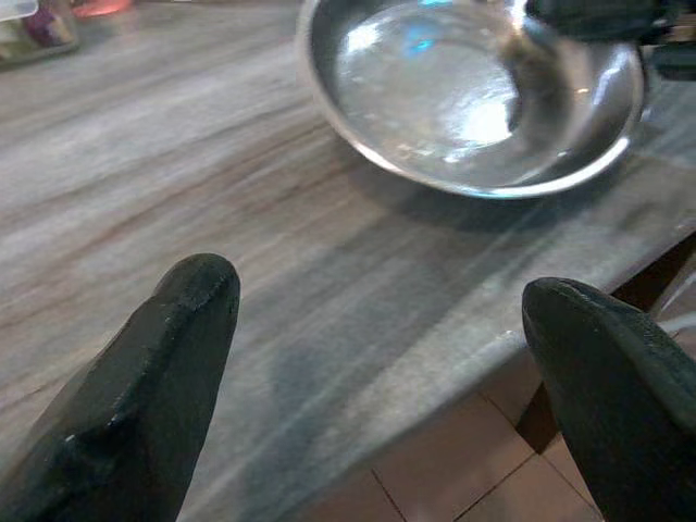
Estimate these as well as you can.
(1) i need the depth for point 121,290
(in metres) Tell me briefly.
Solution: From the lens, point 121,290 is about 0.157 metres away.
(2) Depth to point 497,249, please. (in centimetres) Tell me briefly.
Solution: Along the camera's viewing axis, point 497,249 is 17.2 centimetres out.
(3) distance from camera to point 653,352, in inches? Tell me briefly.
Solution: The distance from the camera to point 653,352 is 2.6 inches.
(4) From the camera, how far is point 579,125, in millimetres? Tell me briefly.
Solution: The distance from the camera to point 579,125 is 207 millimetres.
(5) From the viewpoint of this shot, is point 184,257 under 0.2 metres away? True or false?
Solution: true
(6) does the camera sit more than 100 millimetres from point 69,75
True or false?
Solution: true
